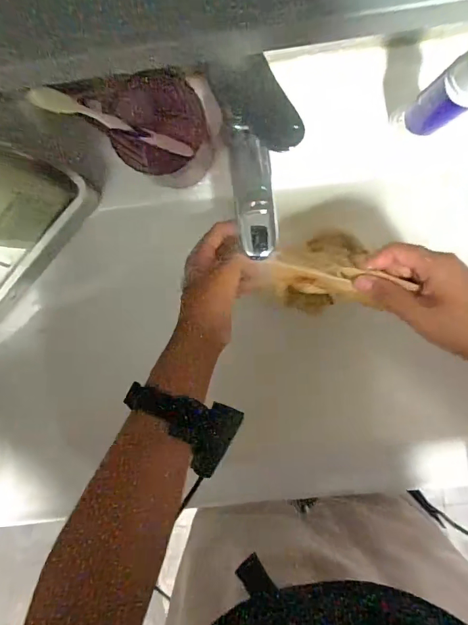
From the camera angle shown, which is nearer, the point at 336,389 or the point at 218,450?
the point at 218,450

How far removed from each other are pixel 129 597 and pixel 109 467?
9.5cm

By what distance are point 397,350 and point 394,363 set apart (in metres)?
0.018

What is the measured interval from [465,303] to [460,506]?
281 millimetres

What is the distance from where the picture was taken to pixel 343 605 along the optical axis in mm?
406

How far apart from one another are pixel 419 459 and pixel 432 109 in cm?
40.1

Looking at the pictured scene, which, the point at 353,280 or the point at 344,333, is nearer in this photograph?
the point at 353,280

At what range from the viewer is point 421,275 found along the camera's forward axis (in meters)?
0.361

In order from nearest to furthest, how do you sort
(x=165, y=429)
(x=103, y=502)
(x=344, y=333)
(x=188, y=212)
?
1. (x=103, y=502)
2. (x=165, y=429)
3. (x=188, y=212)
4. (x=344, y=333)

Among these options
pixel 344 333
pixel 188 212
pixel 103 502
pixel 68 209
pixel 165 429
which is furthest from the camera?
pixel 344 333

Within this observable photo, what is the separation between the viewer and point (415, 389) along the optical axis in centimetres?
52.6

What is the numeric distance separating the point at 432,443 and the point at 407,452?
0.119 ft

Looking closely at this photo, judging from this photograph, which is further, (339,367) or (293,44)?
(339,367)

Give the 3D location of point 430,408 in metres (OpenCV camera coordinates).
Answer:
(0.243, 0.119, 0.514)

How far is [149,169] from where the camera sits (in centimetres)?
39.9

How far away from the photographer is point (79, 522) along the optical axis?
0.313 meters

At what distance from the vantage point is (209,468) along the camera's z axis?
400mm

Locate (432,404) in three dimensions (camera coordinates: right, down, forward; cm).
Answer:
(24.5, 11.3, 51.2)

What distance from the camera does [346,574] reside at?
43.5 cm

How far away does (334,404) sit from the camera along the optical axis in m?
0.589

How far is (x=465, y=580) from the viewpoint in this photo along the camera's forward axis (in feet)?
1.447

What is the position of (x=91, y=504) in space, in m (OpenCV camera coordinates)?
(-0.110, 0.149, 0.322)
